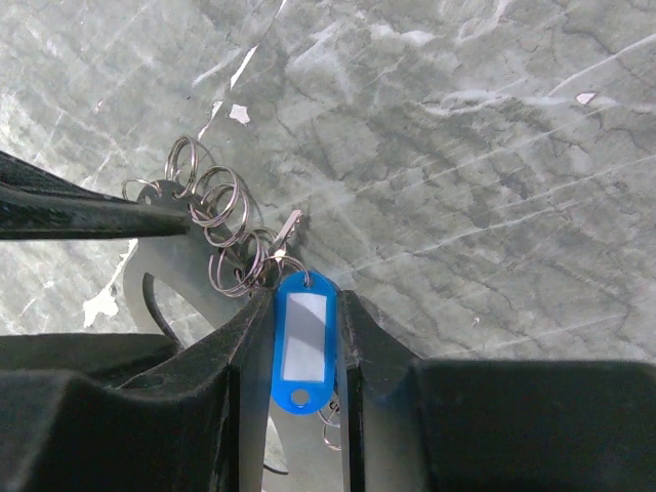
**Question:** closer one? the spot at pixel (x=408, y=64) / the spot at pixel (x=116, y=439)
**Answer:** The spot at pixel (x=116, y=439).

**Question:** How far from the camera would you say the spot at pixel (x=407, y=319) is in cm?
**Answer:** 14.4 centimetres.

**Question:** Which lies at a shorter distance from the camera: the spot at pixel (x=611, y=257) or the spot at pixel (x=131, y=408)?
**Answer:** The spot at pixel (x=131, y=408).

